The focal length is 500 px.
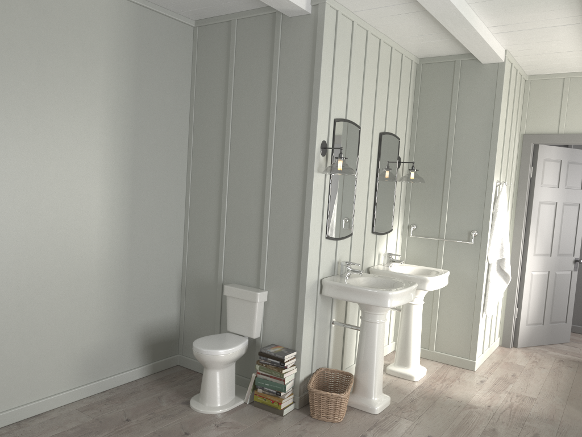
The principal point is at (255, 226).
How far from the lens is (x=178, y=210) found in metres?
4.02

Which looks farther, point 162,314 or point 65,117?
point 162,314

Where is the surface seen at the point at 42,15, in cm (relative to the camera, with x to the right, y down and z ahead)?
(-126, -125, 296)

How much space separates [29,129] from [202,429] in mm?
2099

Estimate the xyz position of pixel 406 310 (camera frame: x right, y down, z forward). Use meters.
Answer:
(1.26, 0.71, 4.20)

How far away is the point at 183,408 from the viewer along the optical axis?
11.1ft

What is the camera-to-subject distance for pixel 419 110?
4.68 meters

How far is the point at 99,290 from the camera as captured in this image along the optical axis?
349cm

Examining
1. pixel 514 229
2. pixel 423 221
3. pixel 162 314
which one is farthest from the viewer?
pixel 514 229

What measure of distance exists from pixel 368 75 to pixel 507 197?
211 cm

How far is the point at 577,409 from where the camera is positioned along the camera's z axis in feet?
12.4

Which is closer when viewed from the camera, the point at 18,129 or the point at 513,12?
the point at 18,129

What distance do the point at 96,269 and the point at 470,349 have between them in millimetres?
3279

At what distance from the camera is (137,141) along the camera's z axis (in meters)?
3.62

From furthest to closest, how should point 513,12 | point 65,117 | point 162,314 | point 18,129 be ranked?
point 162,314
point 513,12
point 65,117
point 18,129

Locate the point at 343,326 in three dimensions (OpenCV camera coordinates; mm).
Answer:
(648, 748, 3740)

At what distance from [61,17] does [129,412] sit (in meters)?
2.53

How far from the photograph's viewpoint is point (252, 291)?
355 cm

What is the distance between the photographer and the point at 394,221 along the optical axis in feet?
15.1

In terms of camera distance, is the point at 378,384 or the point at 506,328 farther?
the point at 506,328

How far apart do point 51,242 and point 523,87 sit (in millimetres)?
4603

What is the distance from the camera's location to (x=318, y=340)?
365cm

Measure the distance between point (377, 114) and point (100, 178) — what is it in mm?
2206
